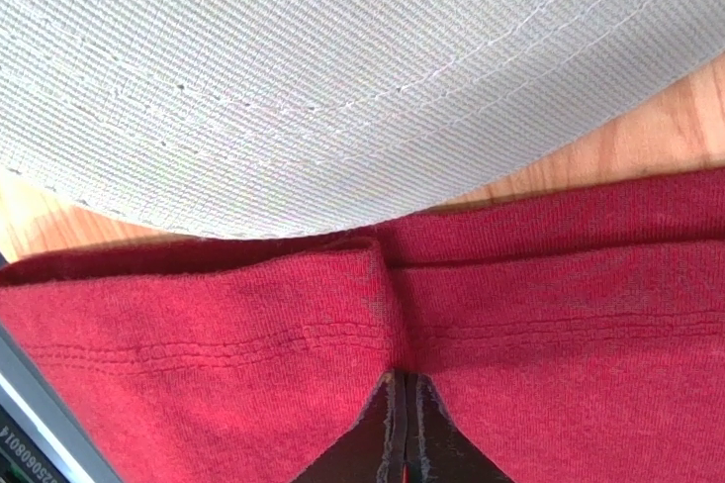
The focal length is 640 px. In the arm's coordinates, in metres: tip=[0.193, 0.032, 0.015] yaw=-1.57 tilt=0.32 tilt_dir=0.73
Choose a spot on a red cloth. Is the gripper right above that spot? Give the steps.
Red cloth: at (723, 343)
Going straight down, the gripper lands at: (413, 368)
Gap right in the picture ≈ 0.066 m
Gap up in the picture ≈ 0.020 m
Picture right, in the arm's axes = (cos(yaw), sin(yaw)) = (cos(-1.57), sin(-1.57)) = (0.001, -1.000)
Picture up, in the arm's axes = (-sin(yaw), cos(yaw)) = (1.000, 0.001)
Move = gap right * picture right + gap up * picture up = 0.066 * (0.001, -1.000) + 0.020 * (1.000, 0.001) = (0.020, -0.066) m
New position = tip + move = (0.193, 0.032) + (0.020, -0.066) = (0.213, -0.034) m
Length of the move = sqrt(0.020^2 + (-0.066)^2) = 0.069 m
Lined up (within 0.02 m)? 0.069 >= 0.02, so no
